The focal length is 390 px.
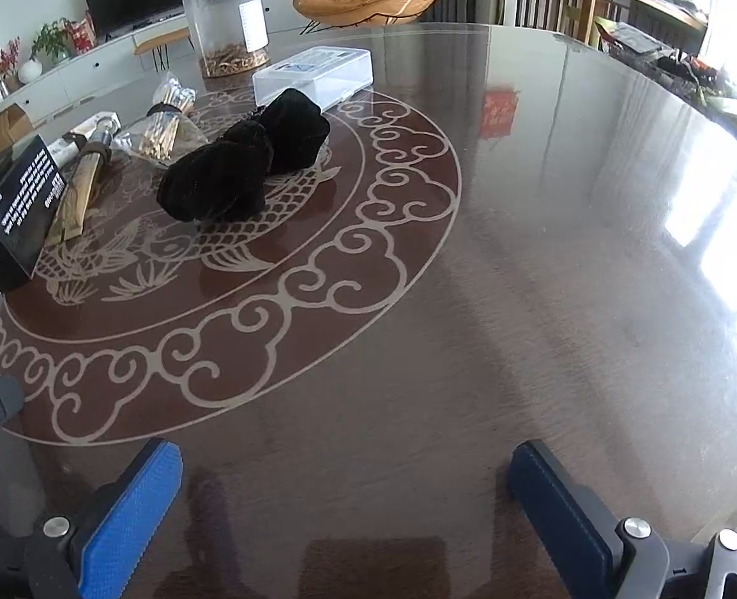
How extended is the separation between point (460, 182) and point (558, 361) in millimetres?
114

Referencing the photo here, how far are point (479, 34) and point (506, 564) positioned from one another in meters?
0.604

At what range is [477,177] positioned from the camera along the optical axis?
0.210 m

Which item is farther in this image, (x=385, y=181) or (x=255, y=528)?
(x=385, y=181)

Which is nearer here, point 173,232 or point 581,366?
point 581,366

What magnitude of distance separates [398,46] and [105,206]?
14.58 inches

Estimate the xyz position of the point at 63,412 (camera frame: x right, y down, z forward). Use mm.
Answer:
(-127, 45, 123)

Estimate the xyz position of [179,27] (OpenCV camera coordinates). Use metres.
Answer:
(-1.187, -1.833, 1.911)

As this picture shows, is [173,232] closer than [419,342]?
No

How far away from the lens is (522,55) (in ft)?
1.312

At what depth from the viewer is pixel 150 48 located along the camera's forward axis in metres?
1.767

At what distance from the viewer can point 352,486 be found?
0.110m

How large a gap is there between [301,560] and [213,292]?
113mm

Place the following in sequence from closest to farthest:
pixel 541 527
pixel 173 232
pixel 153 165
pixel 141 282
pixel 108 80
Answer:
1. pixel 541 527
2. pixel 141 282
3. pixel 173 232
4. pixel 153 165
5. pixel 108 80

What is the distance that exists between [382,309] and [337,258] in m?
0.034

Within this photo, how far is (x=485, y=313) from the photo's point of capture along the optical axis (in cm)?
15.0

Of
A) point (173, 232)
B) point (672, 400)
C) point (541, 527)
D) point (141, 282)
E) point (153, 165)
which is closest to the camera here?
point (541, 527)

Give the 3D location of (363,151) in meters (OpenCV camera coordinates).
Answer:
(-0.002, -0.091, 0.230)

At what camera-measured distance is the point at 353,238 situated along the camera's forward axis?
17.8cm

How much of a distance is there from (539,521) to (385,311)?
0.093 meters

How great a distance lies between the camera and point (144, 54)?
1.946m

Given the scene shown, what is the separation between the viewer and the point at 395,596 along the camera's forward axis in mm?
88

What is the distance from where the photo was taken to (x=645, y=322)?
0.477 ft
